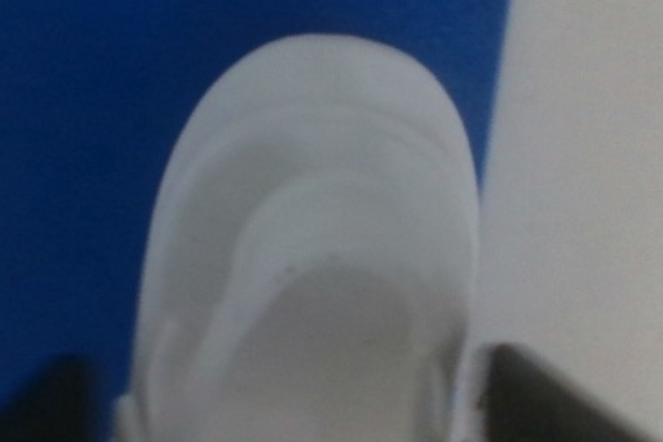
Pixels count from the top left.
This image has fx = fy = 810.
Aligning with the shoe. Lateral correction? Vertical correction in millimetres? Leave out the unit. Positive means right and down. [3, -26]
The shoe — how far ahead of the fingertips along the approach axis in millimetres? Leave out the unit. 6
